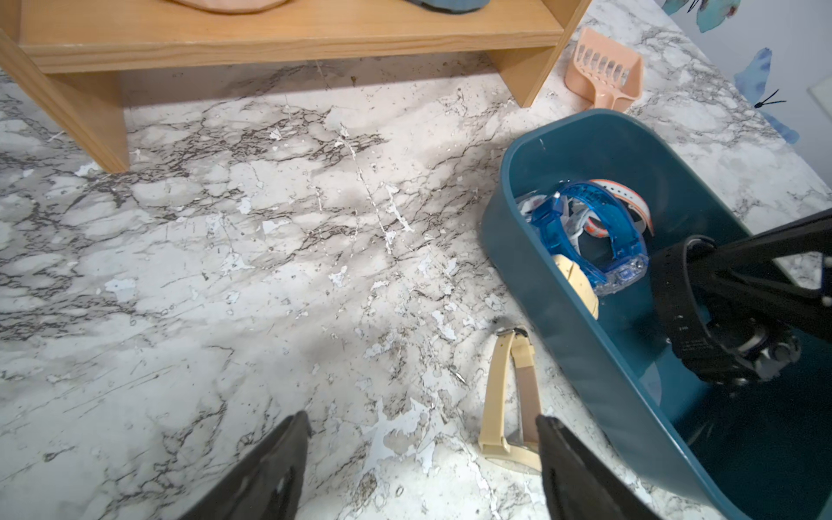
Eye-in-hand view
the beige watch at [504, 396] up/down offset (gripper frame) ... Down by 5.2 cm.
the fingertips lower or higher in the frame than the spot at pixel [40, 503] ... Higher.
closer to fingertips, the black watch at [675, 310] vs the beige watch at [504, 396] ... The beige watch.
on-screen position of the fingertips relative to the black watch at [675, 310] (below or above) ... Below.
